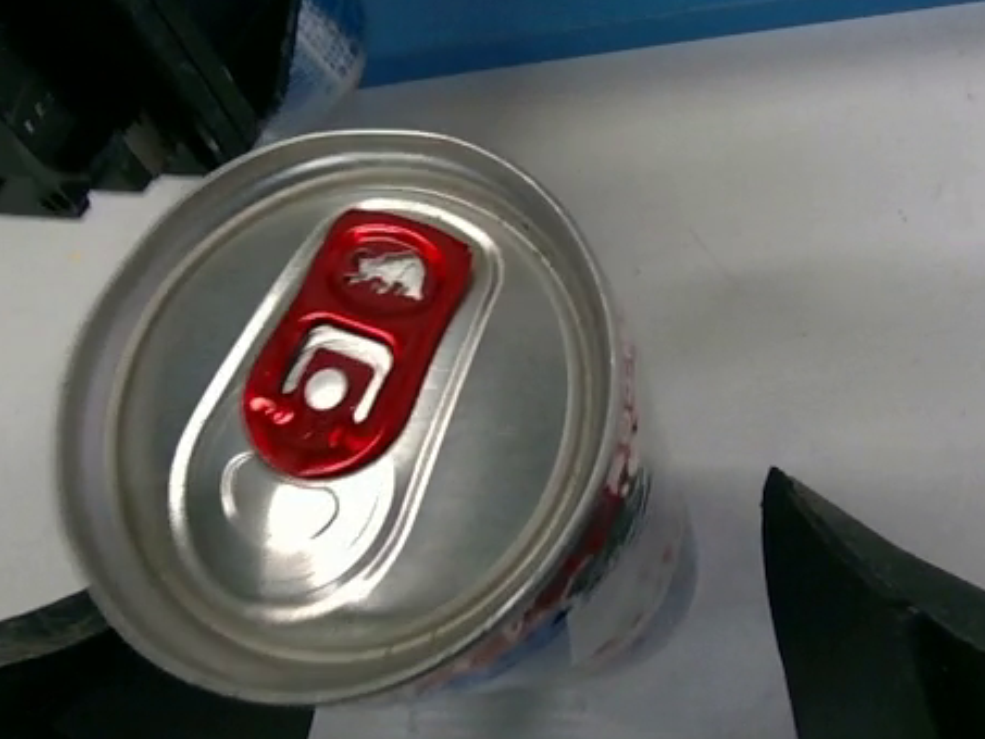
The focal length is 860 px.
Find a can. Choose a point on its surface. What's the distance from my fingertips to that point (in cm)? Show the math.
Where the fingertips would meet: pixel (554, 499), depth ≈ 14.9 cm
Can: pixel (362, 461), depth ≈ 7.0 cm
Ahead = object depth − fingertip depth = 7.0 − 14.9 = -7.9 cm
Right of the fingertips ≈ -1.3 cm
Down from the fingertips ≈ -1.3 cm
Straight-line distance = √(ahead² + right² + down²) = √((-7.9)² + (-1.3)² + (-1.3)²) = 8.1 cm
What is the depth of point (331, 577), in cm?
6.9
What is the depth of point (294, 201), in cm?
7.8
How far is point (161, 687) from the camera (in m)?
0.086
